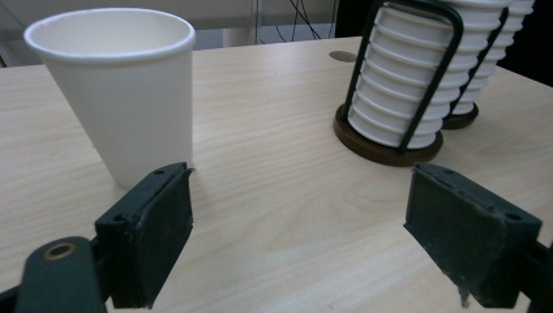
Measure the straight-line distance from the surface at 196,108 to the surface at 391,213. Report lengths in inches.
roughly 8.6 in
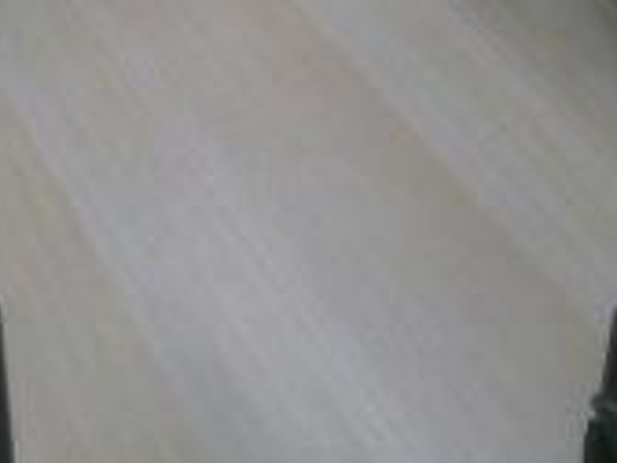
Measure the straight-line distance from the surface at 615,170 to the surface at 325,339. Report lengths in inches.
roughly 3.3 in
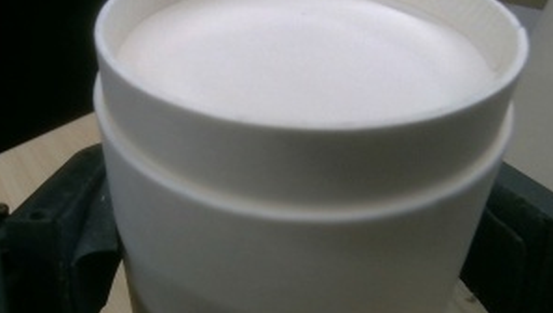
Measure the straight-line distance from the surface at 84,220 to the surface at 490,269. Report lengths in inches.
roughly 3.0 in
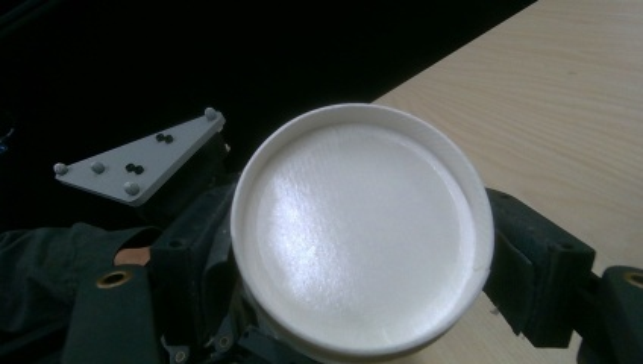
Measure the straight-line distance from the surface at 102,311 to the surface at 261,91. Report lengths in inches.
roughly 25.8 in
